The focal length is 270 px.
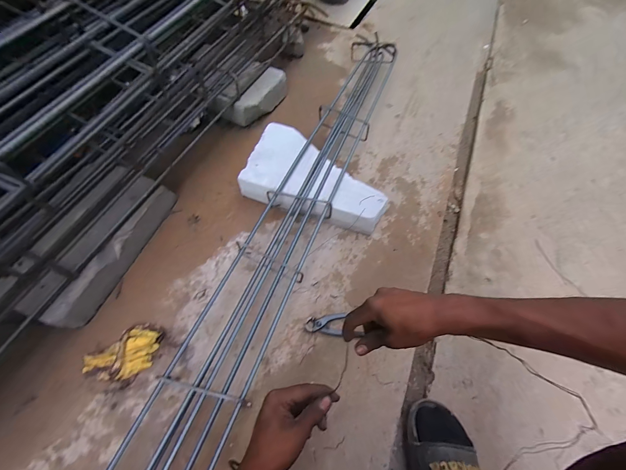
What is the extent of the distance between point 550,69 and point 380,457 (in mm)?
1423

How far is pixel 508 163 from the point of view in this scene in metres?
0.80

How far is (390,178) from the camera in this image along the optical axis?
769mm

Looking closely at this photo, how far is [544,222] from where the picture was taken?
2.376 ft

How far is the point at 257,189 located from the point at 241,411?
45.6cm

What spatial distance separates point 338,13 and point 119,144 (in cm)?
120.6

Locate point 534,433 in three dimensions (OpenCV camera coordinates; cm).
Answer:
(40.3, 36.0, 49.8)

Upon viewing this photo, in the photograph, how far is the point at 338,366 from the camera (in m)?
0.54

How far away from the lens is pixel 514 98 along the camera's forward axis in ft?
3.12

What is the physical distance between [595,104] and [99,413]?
66.39 inches

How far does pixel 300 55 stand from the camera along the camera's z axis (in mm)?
1014

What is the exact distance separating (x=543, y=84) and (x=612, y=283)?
2.575 feet

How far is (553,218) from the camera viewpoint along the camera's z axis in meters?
0.73

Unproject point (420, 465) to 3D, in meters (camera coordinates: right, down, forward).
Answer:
(0.175, 0.376, 0.447)

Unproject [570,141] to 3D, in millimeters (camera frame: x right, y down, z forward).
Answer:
(804, -293, 854)

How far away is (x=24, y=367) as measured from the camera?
0.52 metres

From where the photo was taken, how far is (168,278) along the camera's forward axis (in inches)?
24.04

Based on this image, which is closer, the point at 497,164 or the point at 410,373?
the point at 410,373

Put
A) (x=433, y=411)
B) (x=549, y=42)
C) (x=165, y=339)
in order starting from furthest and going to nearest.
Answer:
(x=549, y=42)
(x=165, y=339)
(x=433, y=411)

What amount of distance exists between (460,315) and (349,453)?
368 millimetres

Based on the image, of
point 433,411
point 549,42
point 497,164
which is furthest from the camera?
point 549,42

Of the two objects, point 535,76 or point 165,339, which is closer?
point 165,339

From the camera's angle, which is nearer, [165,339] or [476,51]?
[165,339]
